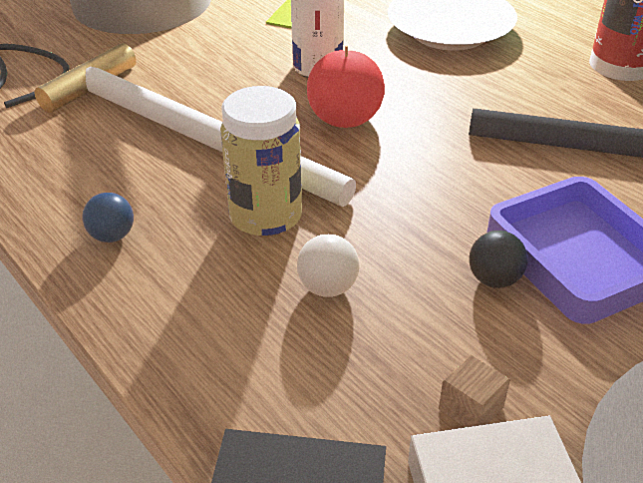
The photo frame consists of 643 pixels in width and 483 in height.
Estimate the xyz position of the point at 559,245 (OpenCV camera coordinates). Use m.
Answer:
(0.188, 0.004, 0.649)

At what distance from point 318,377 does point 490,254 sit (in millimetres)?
154

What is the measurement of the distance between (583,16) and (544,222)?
1.281 ft

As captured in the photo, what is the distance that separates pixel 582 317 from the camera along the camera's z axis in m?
0.586

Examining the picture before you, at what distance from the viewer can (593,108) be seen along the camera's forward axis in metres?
0.805

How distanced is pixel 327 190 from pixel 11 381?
0.925m

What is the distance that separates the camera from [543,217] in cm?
67.6

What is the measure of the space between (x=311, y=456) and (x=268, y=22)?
1.970ft

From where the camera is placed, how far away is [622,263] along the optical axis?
0.633m

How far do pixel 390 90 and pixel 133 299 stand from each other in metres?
0.364

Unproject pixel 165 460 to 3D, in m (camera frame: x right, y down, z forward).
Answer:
(-0.098, 0.138, 0.513)

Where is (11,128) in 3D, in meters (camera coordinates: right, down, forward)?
(-0.297, -0.108, 0.785)

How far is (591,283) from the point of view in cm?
61.7

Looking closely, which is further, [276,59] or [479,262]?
[276,59]

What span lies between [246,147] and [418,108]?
26.1 centimetres

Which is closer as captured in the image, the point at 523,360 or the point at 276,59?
the point at 523,360

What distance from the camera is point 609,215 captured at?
66.5 centimetres

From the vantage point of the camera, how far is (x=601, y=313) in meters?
0.588

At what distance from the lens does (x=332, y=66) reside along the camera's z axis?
741mm

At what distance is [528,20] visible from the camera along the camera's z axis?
3.103 feet
